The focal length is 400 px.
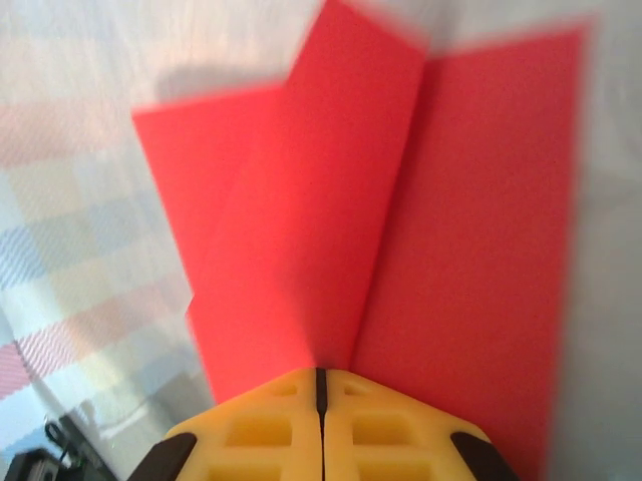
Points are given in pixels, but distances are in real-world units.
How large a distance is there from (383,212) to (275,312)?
0.041 metres

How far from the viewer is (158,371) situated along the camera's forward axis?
0.182 metres

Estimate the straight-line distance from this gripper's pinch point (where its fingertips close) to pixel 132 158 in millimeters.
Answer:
91

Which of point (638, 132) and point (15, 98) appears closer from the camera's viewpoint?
point (638, 132)

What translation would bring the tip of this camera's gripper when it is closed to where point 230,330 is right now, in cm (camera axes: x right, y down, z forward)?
(-2.6, -1.0, 1.8)

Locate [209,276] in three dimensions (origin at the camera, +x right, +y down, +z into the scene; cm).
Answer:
(-2.9, 0.9, 10.8)

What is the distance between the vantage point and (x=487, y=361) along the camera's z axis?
0.213 feet

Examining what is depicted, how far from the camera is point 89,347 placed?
0.264 m

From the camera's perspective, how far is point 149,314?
0.535 feet

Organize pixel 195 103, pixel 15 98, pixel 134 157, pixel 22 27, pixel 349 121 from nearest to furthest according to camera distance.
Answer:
pixel 349 121, pixel 195 103, pixel 134 157, pixel 22 27, pixel 15 98

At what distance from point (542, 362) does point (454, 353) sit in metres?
0.014

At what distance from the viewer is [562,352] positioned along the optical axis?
0.183 feet

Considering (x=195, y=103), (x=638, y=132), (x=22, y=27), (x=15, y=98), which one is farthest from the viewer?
(x=15, y=98)

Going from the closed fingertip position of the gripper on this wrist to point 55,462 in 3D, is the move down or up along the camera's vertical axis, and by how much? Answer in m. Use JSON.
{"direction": "down", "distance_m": 0.061}

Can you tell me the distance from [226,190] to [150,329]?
106 millimetres

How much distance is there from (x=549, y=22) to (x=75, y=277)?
0.246 meters

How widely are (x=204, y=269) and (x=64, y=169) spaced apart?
10.7cm

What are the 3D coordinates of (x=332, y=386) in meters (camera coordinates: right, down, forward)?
(0.003, 0.029, 0.079)

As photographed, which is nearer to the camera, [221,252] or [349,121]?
[349,121]

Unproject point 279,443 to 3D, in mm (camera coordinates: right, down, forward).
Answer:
(-7, 36, 71)

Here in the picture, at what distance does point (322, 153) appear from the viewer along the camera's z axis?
0.069 metres

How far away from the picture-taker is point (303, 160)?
0.236 feet

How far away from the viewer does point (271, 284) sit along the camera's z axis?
0.299ft

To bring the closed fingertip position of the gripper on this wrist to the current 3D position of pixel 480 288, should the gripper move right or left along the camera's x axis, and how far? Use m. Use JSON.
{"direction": "right", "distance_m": 0.024}

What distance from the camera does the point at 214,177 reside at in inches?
3.59

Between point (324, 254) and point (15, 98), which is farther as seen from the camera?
point (15, 98)

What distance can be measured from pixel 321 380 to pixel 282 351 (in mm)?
19
